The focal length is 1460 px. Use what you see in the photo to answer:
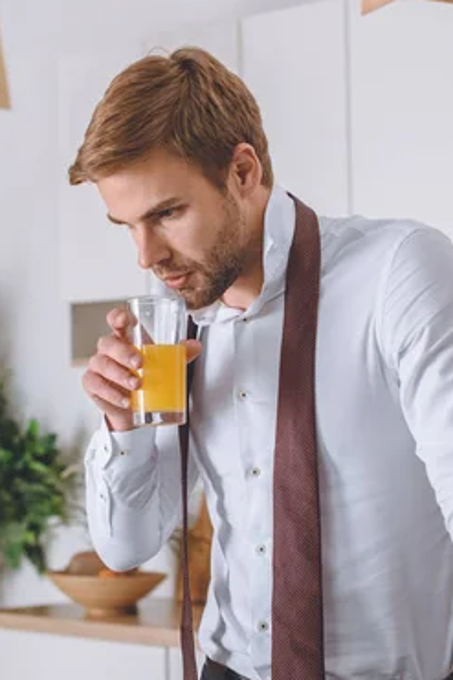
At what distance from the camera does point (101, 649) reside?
12.6 ft

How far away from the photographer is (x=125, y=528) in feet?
6.99

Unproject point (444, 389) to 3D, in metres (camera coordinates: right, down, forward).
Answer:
(0.26, 0.06, 1.73)

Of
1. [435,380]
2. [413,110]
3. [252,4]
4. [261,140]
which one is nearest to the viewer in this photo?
[435,380]

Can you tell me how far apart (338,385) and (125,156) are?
1.35 feet

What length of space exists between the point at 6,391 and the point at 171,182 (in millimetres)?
3022

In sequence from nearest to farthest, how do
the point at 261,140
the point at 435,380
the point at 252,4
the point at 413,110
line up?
the point at 435,380, the point at 261,140, the point at 413,110, the point at 252,4

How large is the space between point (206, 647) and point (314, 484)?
0.34m

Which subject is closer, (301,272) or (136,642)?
(301,272)

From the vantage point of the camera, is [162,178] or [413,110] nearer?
[162,178]

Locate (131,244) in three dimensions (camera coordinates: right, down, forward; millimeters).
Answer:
(-264, -264, 4056)

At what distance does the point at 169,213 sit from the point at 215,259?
91mm

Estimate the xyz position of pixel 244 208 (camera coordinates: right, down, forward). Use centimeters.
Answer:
(3, -19, 208)

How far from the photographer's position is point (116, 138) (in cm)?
192

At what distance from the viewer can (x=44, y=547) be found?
473 cm

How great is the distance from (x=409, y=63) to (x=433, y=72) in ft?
0.26

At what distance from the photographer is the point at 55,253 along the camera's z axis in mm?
4736

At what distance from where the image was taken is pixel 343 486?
1.91 meters

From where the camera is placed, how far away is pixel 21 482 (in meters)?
4.55

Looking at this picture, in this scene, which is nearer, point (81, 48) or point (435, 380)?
point (435, 380)

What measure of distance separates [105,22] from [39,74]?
0.31 meters

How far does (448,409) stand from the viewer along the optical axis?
1.71m

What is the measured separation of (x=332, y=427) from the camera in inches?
75.6
